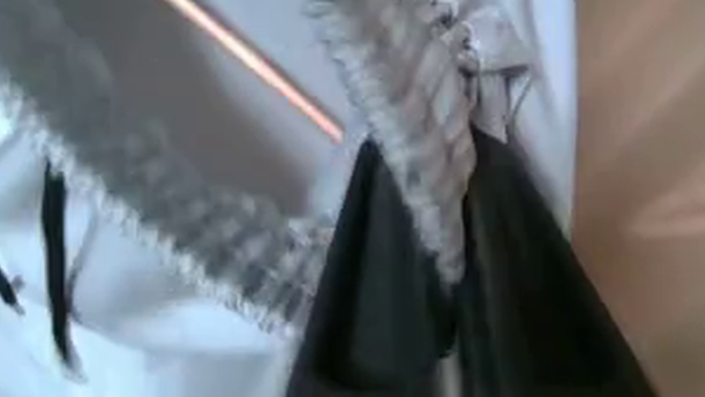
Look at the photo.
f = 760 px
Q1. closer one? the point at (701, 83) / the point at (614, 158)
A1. the point at (701, 83)

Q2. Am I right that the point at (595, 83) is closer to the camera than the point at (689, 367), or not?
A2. yes

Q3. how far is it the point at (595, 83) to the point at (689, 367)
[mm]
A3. 411 millimetres

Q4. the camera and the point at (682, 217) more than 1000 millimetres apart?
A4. no

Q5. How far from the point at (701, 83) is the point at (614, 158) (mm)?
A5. 147 millimetres

